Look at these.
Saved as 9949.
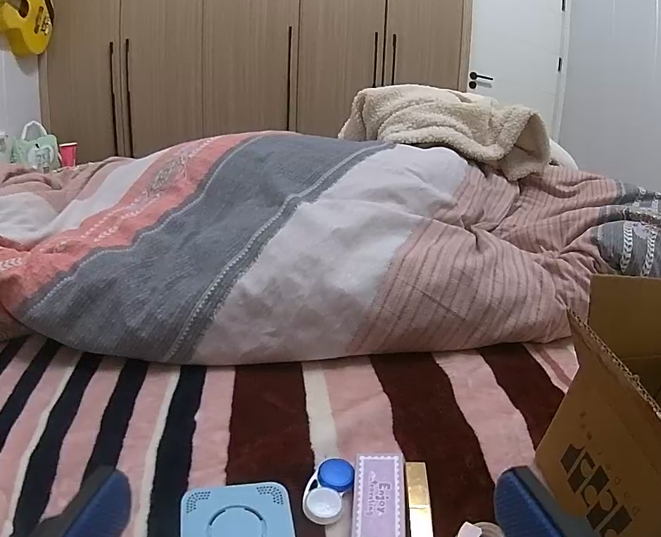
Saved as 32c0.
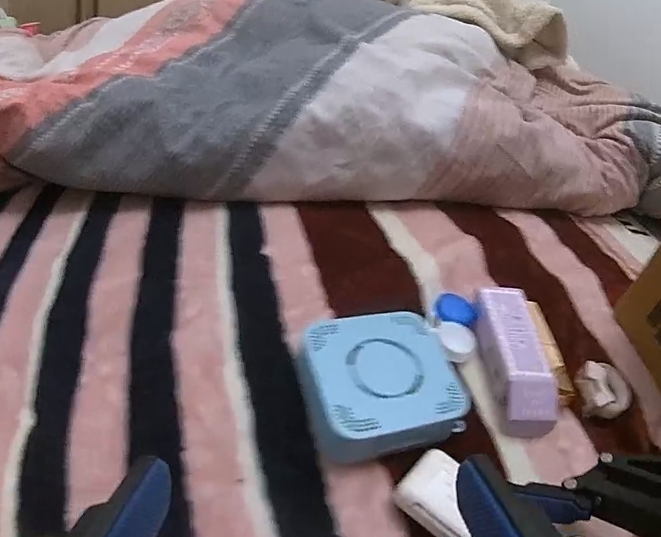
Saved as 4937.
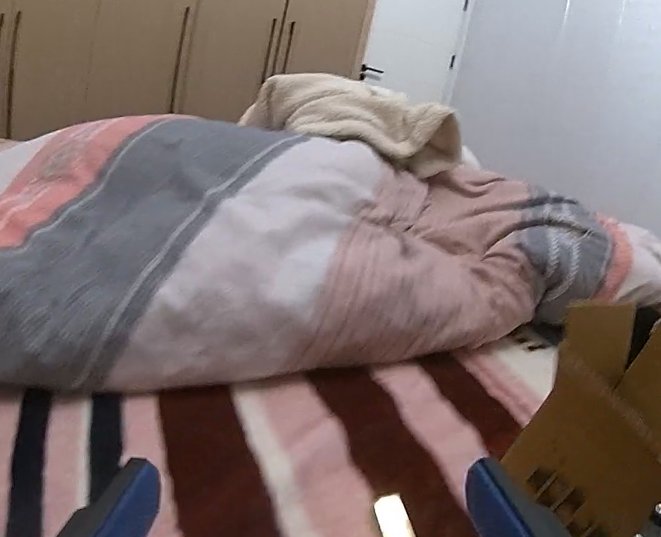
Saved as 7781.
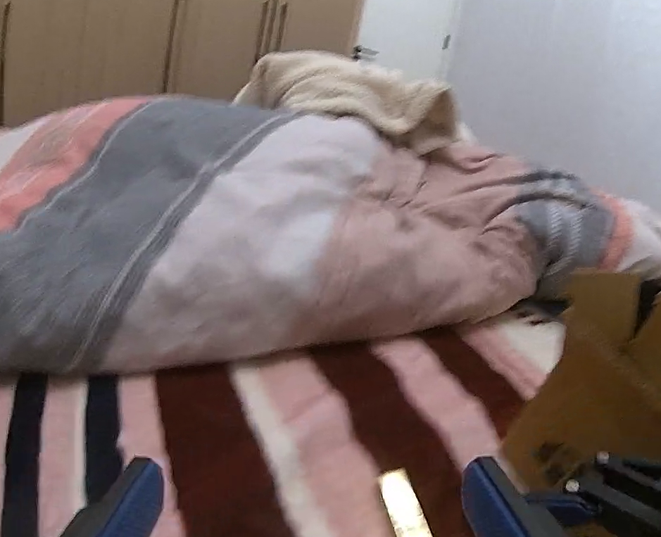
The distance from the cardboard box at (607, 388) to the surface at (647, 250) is 507 mm.
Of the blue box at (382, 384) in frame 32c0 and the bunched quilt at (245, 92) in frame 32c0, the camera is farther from the bunched quilt.
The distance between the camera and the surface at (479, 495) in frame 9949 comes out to 301 mm.
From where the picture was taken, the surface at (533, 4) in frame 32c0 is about 719 mm away.
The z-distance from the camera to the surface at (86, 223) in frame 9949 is 596 mm.
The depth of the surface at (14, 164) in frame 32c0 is 342 mm.
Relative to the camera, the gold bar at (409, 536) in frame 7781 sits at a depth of 252 mm.
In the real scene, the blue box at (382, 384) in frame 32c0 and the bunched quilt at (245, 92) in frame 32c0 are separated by 321 mm, point to point.
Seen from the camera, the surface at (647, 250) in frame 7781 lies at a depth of 583 mm.
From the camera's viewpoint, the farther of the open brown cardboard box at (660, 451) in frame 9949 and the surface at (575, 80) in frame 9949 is the surface at (575, 80) in frame 9949.
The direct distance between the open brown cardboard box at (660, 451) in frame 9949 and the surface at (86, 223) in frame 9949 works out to 726 mm.
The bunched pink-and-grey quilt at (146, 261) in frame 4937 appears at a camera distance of 385 mm.
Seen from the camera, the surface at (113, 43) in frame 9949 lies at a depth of 1693 mm.
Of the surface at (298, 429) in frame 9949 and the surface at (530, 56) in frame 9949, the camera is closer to the surface at (298, 429) in frame 9949.
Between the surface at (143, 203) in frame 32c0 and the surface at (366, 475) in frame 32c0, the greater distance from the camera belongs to the surface at (143, 203) in frame 32c0.
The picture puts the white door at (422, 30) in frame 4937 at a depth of 2619 mm.
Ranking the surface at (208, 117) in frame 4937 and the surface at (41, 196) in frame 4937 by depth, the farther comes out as the surface at (208, 117) in frame 4937.
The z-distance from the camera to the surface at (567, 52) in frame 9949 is 2454 mm.
